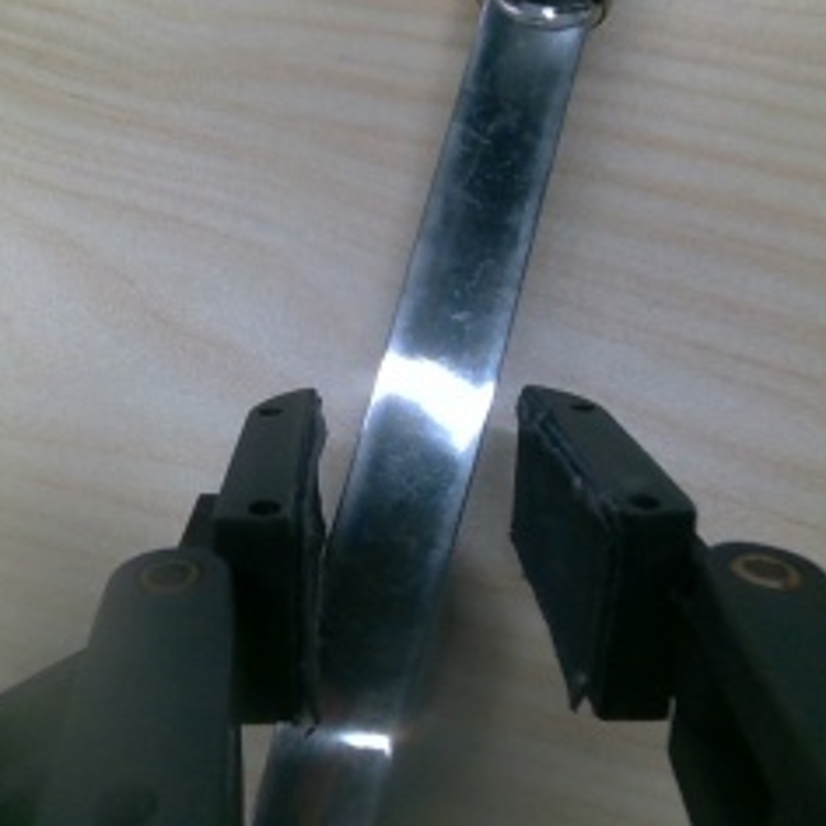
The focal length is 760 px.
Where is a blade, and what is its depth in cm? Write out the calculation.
Position in the image: (397, 519)
Edges: (376, 395), (480, 424)
Apparent span = √((480 - 376)² + (424 - 395)²) = 108 px
Actual span ≈ 1.4 cm
Depth = focal length × actual span / apparent span = 760 × 1.4 / 108 = 9.9 cm
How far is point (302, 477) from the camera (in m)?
0.078
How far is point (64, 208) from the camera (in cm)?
13.1
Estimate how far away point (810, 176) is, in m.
0.126
